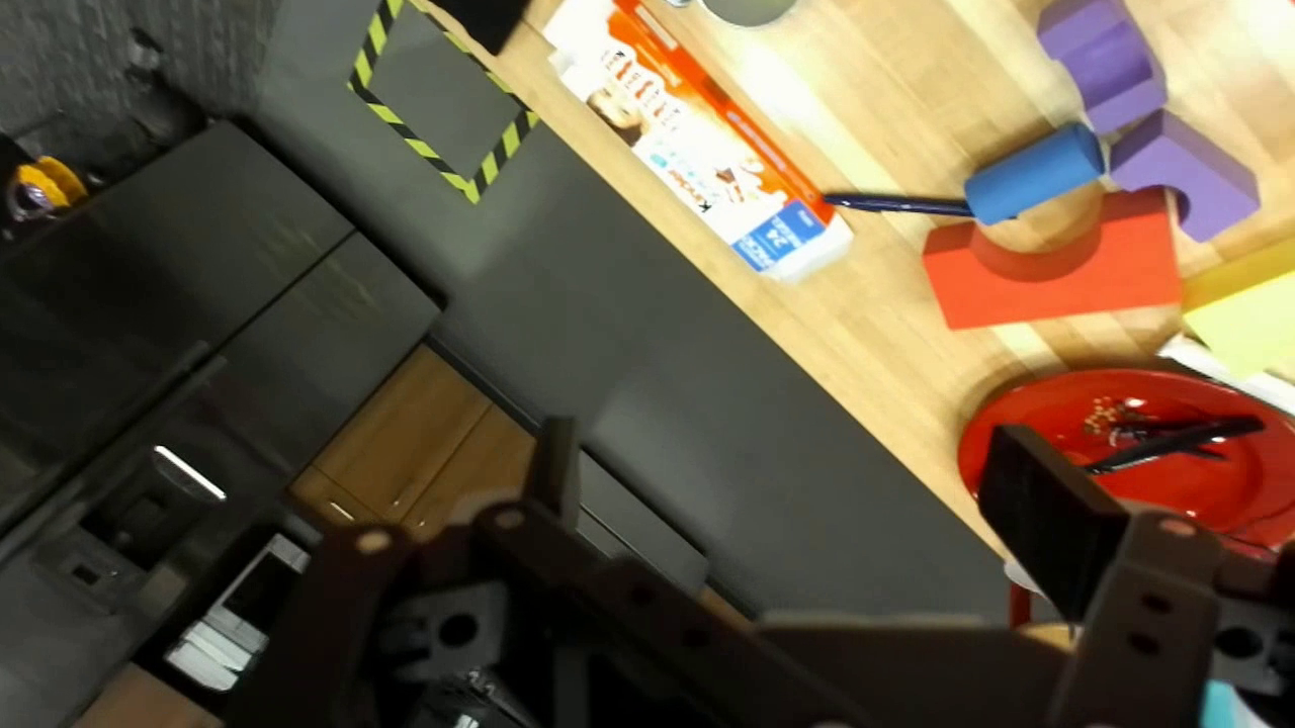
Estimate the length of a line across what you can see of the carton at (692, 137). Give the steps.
Actual size ≈ 8.3 cm
Opposite edges: (655, 173), (733, 100)
Apparent size = √((733 − 655)² + (173 − 100)²) = 107 px
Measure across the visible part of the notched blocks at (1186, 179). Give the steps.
Actual size ≈ 8.5 cm
Opposite edges: (1123, 135), (1244, 220)
Apparent size = √((1244 − 1123)² + (220 − 135)²) = 148 px
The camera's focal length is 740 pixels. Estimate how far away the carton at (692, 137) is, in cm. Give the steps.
Depth = focal length × actual size ÷ apparent size = 740 × 8.3 ÷ 107 = 57.4 cm
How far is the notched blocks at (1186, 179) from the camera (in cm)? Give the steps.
Depth = focal length × actual size ÷ apparent size = 740 × 8.5 ÷ 148 = 42.5 cm
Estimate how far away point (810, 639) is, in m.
0.092
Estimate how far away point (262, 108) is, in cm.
215.8
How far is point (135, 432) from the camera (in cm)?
168.0
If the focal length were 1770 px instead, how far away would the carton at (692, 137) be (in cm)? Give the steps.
Depth = focal length × actual size ÷ apparent size = 1770 × 8.3 ÷ 107 = 137.3 cm
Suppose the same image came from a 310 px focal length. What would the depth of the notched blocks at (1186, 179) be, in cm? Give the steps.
Depth = focal length × actual size ÷ apparent size = 310 × 8.5 ÷ 148 = 17.8 cm
